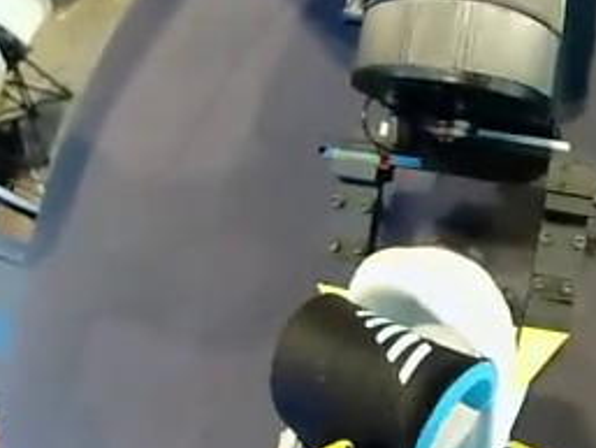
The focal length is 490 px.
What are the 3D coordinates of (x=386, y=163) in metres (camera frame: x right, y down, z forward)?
(0.039, -0.027, 0.218)

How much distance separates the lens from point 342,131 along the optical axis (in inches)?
13.05

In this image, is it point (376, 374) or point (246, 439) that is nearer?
point (376, 374)

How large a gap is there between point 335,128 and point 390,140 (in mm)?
132

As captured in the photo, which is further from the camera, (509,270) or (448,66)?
(509,270)

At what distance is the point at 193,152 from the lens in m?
0.391

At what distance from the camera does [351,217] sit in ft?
0.732

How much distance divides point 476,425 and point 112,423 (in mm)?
298

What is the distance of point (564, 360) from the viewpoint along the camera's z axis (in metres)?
0.219

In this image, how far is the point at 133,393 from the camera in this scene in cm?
34.0

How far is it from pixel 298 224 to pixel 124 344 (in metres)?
0.170

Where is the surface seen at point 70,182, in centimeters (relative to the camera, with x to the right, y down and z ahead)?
(-23.8, -4.6, 46.6)

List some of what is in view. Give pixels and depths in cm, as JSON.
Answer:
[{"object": "black insole", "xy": [365, 395], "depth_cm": 12.3}]

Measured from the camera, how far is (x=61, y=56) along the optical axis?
91.93 inches

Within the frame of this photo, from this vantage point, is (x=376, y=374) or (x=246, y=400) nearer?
(x=376, y=374)

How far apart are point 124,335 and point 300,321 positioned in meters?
0.263

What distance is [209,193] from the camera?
366 mm

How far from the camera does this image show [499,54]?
0.400ft
